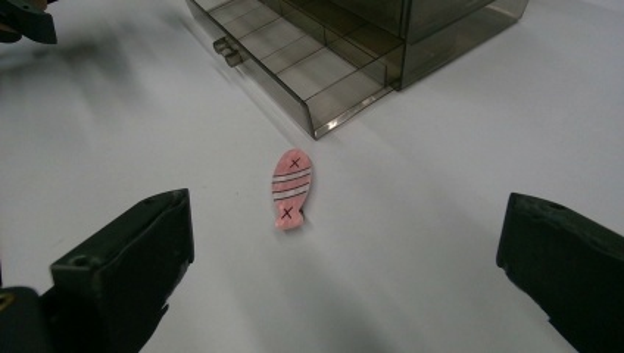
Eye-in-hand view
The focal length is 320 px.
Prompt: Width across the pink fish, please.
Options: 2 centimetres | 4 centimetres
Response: 2 centimetres

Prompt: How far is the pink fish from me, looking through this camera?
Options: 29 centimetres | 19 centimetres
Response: 19 centimetres

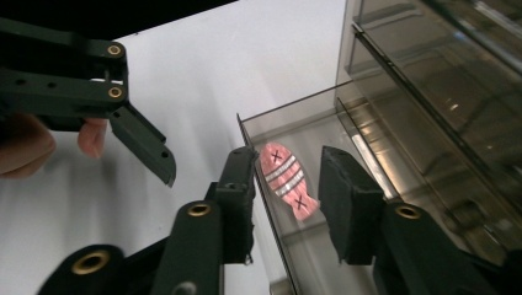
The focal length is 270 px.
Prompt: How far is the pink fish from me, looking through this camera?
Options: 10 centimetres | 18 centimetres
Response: 18 centimetres

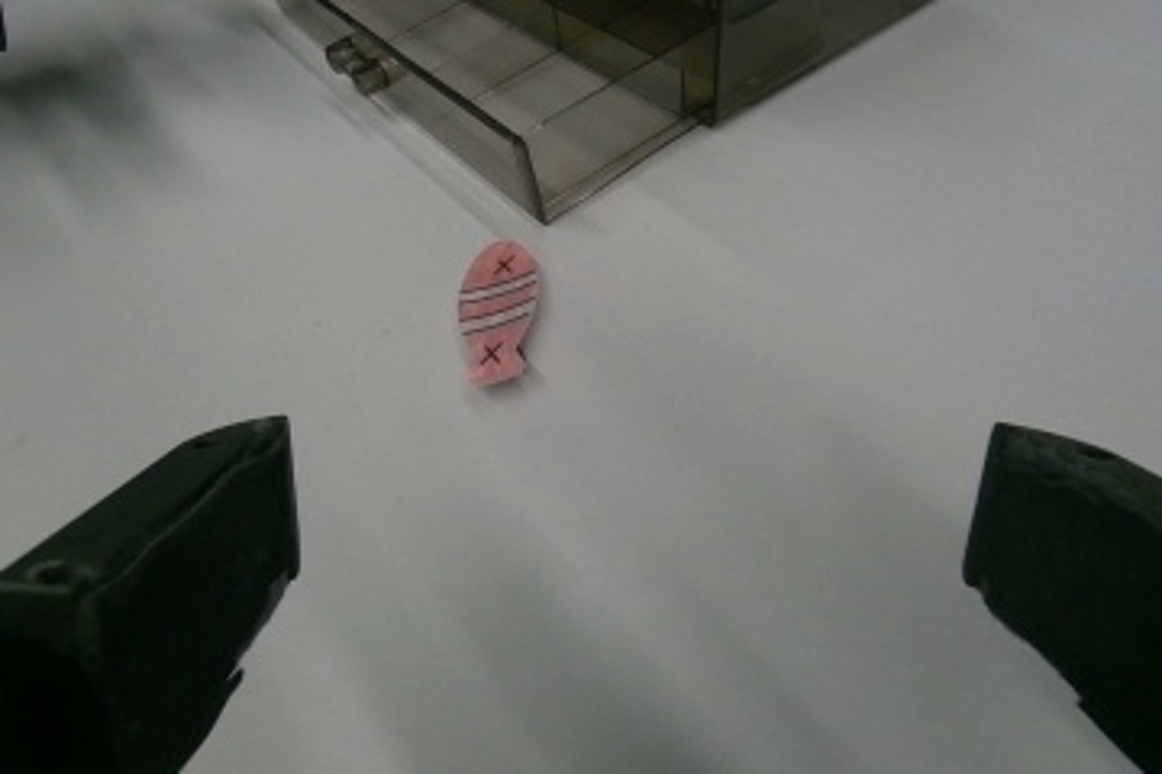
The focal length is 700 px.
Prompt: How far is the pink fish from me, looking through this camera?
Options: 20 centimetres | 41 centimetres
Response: 20 centimetres

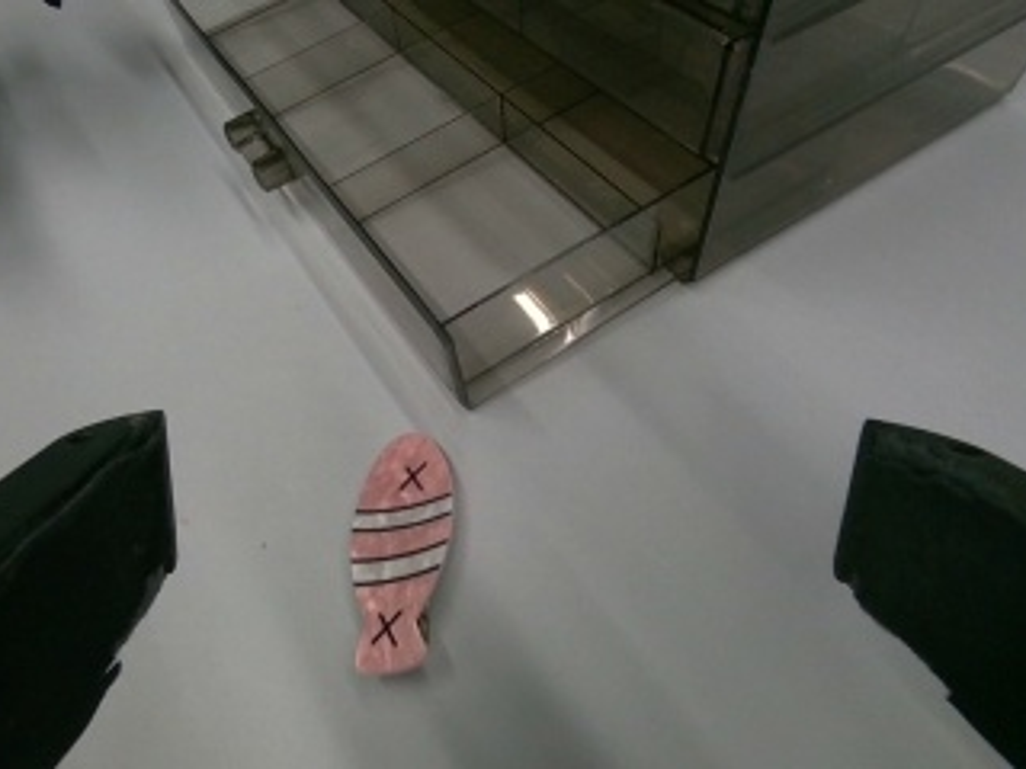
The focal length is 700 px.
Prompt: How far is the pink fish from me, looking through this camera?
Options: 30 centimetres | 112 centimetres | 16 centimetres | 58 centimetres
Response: 16 centimetres

